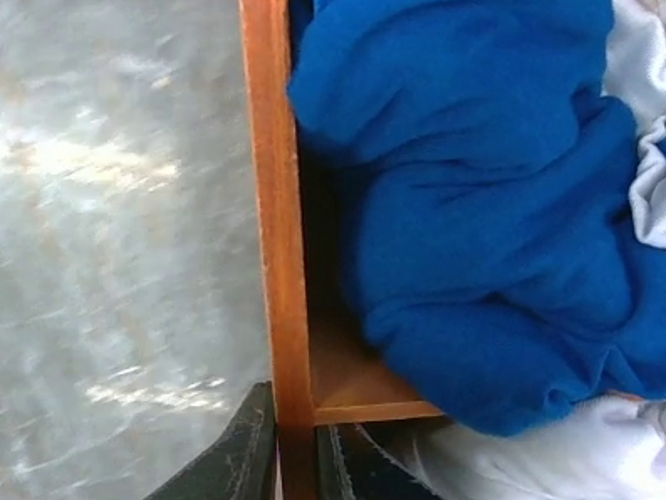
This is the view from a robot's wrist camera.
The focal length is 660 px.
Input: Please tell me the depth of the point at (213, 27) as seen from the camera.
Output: 5.4 inches
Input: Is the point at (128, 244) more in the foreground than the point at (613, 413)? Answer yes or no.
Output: no
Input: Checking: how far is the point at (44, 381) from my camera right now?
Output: 6.3 inches
